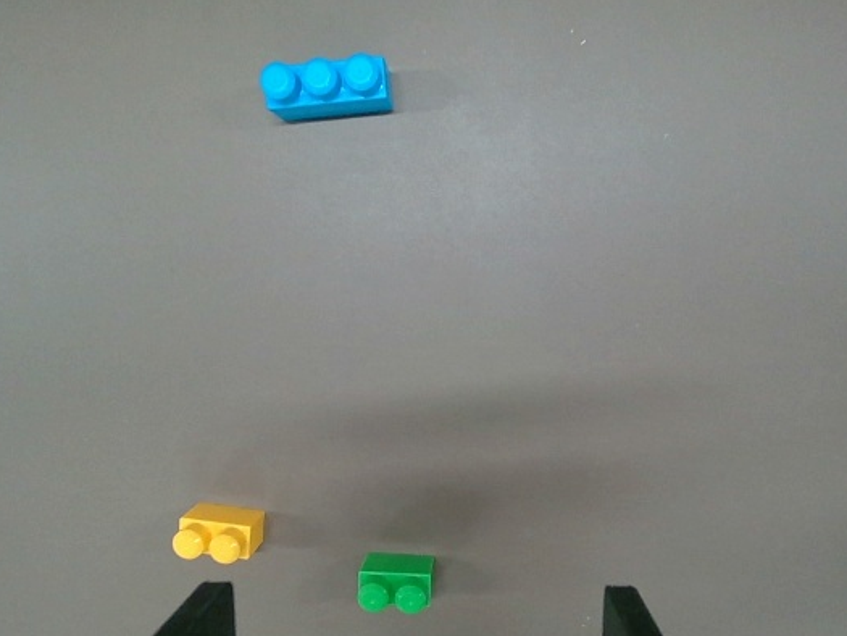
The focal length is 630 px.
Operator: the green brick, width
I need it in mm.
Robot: 65 millimetres
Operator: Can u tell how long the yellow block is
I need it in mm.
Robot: 73 millimetres
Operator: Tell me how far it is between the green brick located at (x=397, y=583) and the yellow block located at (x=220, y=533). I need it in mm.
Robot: 158 millimetres
